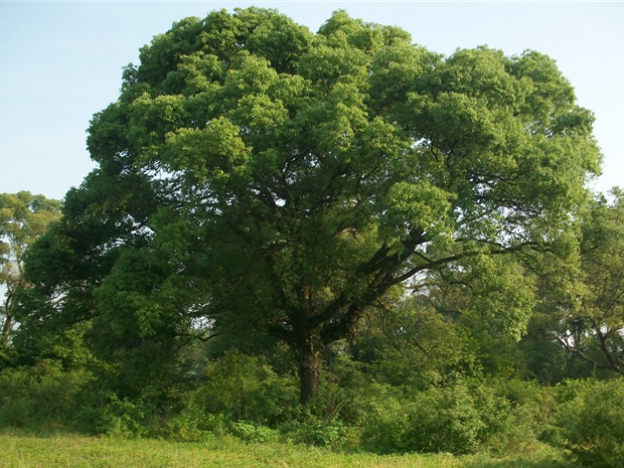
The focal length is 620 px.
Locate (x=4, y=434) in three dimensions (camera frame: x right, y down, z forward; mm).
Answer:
(-6301, 4105, 12688)

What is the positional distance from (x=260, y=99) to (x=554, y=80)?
683 centimetres

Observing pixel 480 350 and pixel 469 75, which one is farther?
pixel 480 350

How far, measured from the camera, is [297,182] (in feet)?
47.2

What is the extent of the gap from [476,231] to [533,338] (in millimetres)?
15029

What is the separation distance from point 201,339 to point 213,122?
19.0 feet

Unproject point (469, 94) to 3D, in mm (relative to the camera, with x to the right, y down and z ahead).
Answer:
(3191, -2834, 12446)

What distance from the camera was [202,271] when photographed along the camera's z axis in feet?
47.1

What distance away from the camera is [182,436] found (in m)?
11.7

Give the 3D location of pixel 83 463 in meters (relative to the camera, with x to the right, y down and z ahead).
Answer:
(-3.33, 3.34, 8.99)

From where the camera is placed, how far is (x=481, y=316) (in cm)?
1310

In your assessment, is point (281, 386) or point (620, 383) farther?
point (281, 386)

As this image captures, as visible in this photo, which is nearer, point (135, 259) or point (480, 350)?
point (135, 259)

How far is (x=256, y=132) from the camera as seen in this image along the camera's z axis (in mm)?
12488

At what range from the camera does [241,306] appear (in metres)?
15.0

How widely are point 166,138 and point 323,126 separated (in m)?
3.22

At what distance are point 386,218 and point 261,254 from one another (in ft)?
12.9

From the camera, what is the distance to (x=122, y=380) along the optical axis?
14.9m

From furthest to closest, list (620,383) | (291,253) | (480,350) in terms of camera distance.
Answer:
(480,350) > (291,253) > (620,383)

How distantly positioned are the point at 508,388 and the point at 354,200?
20.5 feet

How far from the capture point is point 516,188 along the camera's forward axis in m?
12.8

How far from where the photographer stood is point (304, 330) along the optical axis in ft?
51.5

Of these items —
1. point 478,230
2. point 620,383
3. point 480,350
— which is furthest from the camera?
point 480,350
